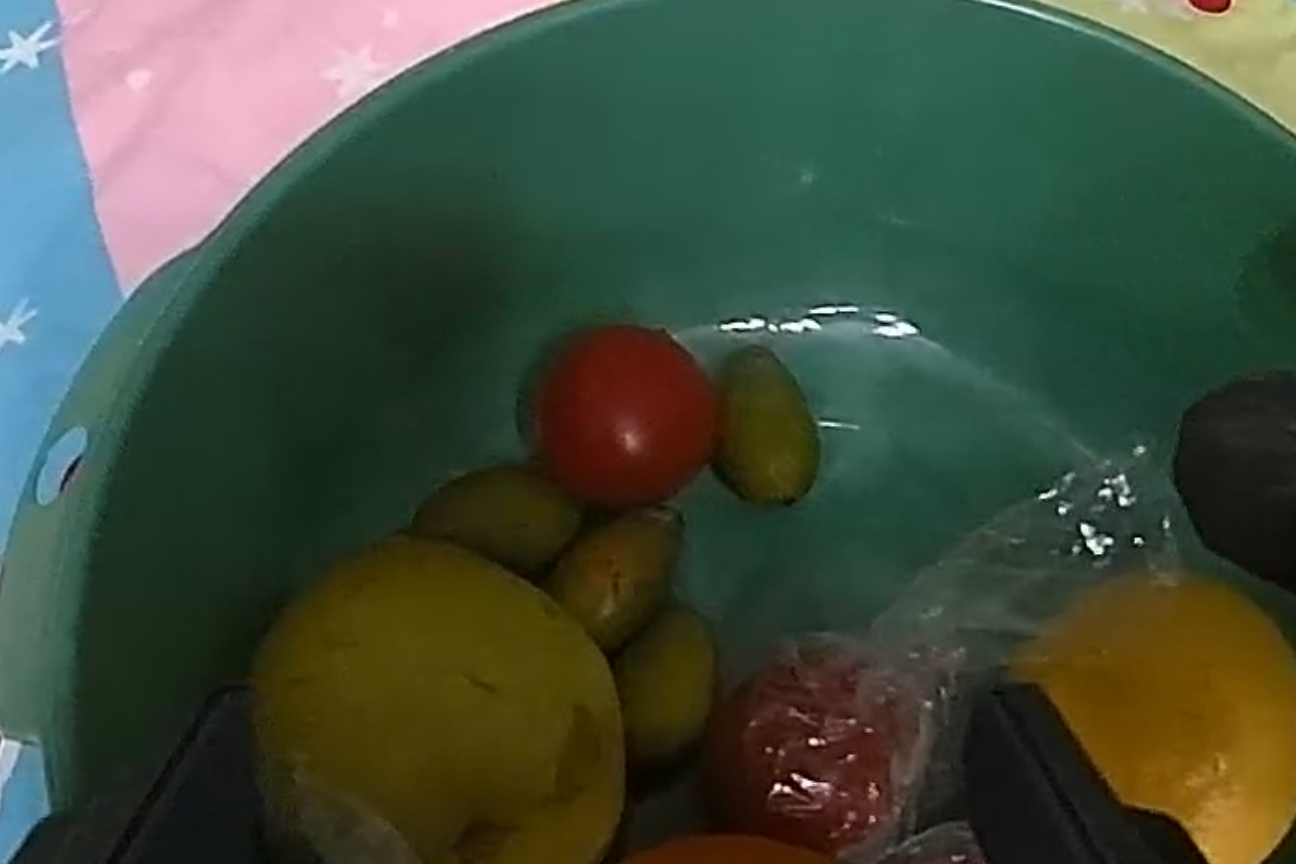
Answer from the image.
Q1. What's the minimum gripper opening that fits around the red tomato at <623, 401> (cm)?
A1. It measures about 3.2cm.

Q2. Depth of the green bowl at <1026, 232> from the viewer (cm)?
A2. It's roughly 20.0cm from the lens.

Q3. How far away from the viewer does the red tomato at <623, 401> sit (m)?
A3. About 0.196m.

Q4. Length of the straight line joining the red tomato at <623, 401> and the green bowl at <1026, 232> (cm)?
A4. Somewhere around 8.1cm.

